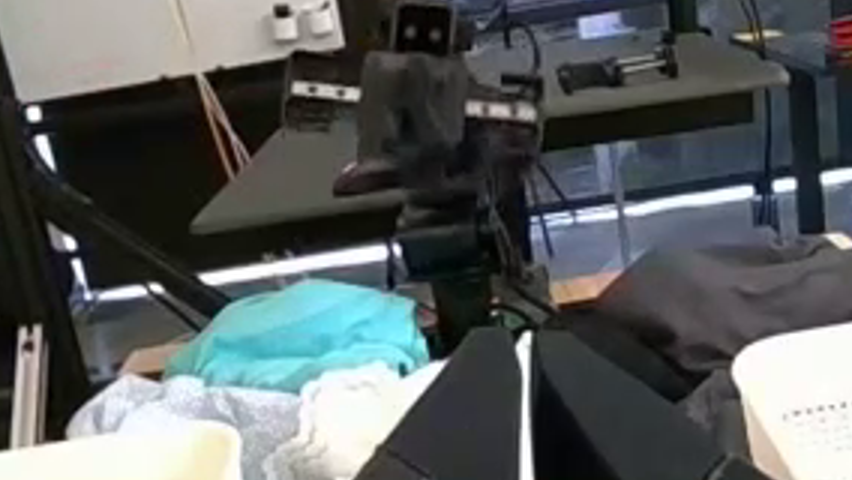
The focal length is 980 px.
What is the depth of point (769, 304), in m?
0.723
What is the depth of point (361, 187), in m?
1.263
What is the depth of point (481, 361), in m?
0.093
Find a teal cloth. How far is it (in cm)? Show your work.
Location: (319, 325)
Edge pixels: (172, 358), (415, 317)
Apparent span = √((415 − 172)² + (358 − 317)²) = 246 px
Actual span ≈ 20.1 cm
Depth = focal length × actual span / apparent span = 980 × 20.1 / 246 = 80.1 cm
